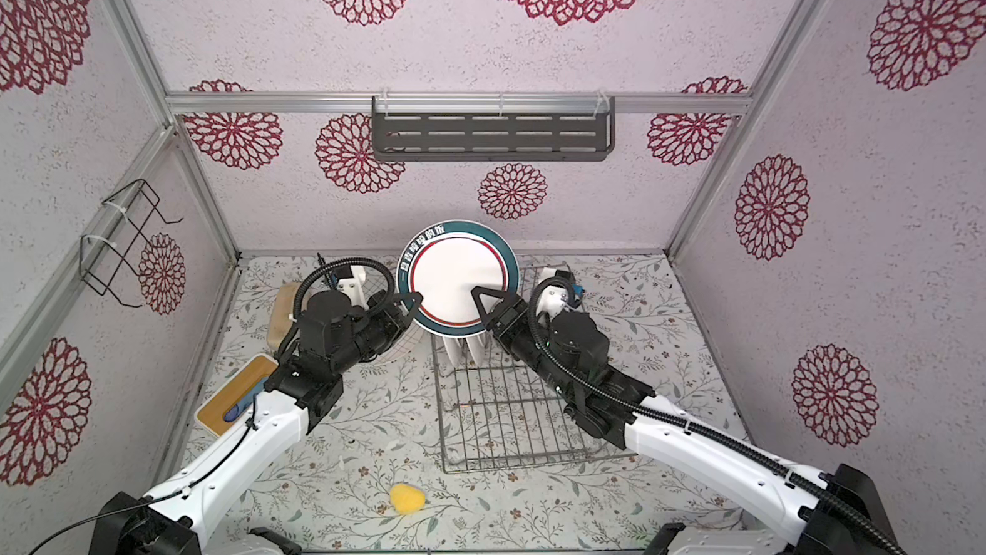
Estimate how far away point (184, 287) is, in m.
1.054
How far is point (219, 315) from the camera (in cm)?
114.7
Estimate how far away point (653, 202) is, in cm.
116.8
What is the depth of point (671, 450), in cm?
51.5
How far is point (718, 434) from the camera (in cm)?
49.7
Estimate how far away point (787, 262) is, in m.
0.902
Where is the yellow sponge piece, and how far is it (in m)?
(407, 499), 0.828 m
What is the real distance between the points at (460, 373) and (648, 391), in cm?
48.5
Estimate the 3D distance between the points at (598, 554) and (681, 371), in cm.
43.8
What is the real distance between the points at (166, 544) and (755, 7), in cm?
116.3
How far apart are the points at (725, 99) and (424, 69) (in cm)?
62.2
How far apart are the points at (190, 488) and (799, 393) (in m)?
1.008
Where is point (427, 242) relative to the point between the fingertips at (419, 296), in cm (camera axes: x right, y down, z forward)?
1.4, -9.1, 1.3
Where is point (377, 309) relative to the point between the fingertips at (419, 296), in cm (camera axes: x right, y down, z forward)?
-5.9, 1.9, -8.7
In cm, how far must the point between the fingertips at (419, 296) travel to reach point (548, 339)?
25.9
